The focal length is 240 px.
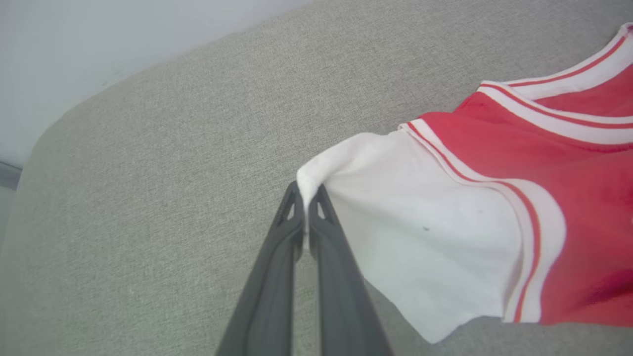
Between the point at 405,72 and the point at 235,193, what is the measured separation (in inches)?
7.03

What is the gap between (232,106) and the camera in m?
0.23

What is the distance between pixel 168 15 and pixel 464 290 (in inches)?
21.64

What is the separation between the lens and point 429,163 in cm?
15.4

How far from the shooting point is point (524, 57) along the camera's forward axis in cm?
19.4

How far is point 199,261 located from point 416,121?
0.624 ft

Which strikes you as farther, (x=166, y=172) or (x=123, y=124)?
(x=123, y=124)

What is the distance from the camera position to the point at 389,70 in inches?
8.44

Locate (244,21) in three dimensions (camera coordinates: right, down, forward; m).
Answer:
(-0.134, -0.287, 0.456)

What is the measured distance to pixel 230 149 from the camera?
0.21 m

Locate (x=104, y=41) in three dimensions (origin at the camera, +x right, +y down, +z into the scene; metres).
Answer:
(-0.371, -0.229, 0.406)

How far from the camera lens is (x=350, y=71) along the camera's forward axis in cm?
22.2

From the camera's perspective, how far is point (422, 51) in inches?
8.54

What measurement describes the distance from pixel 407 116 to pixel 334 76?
79 millimetres

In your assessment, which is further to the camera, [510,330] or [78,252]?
[78,252]

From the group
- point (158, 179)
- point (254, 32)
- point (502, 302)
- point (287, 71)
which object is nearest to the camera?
point (502, 302)

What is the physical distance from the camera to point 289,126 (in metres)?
0.21
